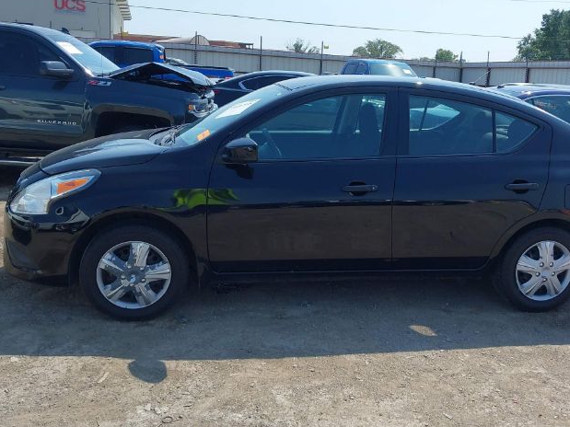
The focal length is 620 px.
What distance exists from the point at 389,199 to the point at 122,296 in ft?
6.39

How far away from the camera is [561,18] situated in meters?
67.6

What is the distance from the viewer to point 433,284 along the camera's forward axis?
517 cm

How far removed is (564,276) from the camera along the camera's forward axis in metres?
4.59

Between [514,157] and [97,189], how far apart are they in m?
2.95

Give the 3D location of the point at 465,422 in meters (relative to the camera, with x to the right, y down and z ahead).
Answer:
(0.95, 1.10, 3.27)

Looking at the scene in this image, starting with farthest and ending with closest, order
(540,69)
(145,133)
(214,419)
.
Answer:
(540,69) > (145,133) > (214,419)

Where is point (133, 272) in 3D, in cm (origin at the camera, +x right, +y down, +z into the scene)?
(-101, 40, 424)

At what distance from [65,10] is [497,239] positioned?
43.4m

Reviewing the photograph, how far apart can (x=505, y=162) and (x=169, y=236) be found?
2454 mm

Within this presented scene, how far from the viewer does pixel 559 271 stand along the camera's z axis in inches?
179

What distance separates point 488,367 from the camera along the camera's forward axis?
12.6ft

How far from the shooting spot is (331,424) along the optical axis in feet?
10.6

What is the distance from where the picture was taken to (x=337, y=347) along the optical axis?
4.05 meters

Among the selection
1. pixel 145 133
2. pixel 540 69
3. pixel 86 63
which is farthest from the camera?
pixel 540 69

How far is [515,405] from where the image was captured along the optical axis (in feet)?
11.3

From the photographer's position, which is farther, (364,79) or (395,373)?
(364,79)

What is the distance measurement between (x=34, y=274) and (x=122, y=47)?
13553 millimetres

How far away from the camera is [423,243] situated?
4449 mm

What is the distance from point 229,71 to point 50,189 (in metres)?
16.7

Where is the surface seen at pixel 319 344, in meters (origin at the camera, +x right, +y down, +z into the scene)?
(0.23, 0.85, 4.08)

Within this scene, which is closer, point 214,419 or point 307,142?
point 214,419

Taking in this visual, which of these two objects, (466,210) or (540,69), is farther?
(540,69)
